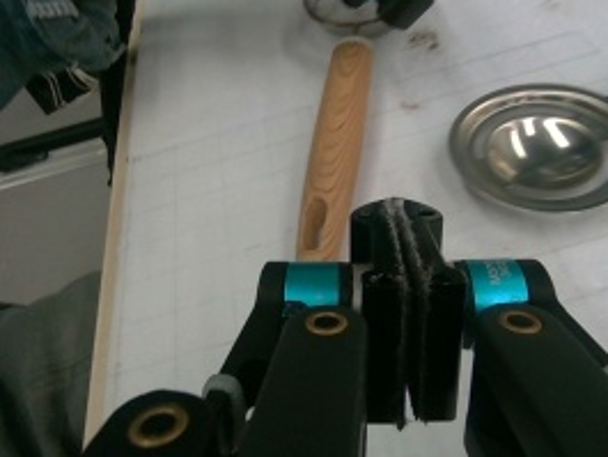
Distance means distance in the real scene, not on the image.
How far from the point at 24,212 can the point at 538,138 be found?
1.367m

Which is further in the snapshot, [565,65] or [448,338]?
[565,65]

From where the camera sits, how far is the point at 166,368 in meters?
0.185

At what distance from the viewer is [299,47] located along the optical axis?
29.3cm

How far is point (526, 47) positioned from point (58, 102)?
1588 mm

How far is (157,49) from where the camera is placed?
1.085 feet

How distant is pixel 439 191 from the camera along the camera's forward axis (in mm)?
202

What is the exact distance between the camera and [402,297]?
0.071 meters

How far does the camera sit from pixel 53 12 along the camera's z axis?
0.839 ft

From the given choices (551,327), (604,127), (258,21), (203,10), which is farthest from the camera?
(203,10)

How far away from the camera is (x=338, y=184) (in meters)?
0.195

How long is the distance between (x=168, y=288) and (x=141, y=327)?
0.018 meters

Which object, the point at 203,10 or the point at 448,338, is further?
the point at 203,10

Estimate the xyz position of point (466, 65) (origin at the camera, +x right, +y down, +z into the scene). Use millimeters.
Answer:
(83, -83, 246)

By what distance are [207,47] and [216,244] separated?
160 millimetres

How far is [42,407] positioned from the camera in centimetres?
27.6

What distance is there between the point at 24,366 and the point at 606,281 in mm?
295

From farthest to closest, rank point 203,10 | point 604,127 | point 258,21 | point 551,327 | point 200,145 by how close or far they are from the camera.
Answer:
point 203,10, point 258,21, point 200,145, point 604,127, point 551,327

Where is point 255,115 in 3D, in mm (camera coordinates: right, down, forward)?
(-25, -59, 262)

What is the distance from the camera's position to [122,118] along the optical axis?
0.958ft

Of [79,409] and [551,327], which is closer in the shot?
[551,327]

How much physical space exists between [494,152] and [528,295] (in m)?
0.138

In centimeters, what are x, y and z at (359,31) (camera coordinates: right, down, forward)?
(3.2, -11.5, 28.6)
